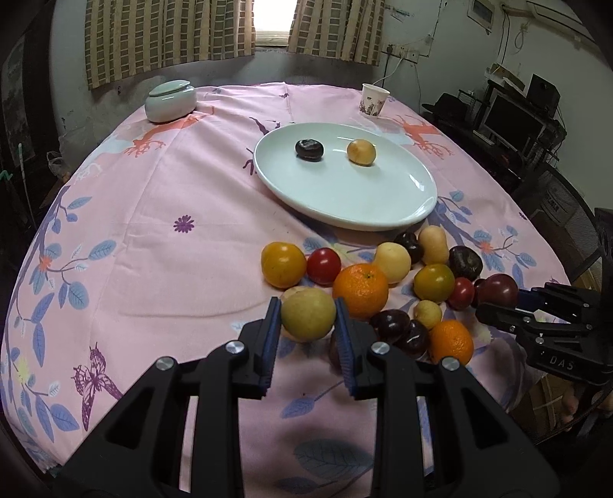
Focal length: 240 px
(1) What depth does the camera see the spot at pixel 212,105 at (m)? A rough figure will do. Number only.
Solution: 0.48
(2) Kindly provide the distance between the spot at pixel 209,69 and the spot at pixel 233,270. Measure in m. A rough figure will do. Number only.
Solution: 1.19
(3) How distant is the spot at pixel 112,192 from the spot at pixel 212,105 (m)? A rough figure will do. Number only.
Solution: 0.36
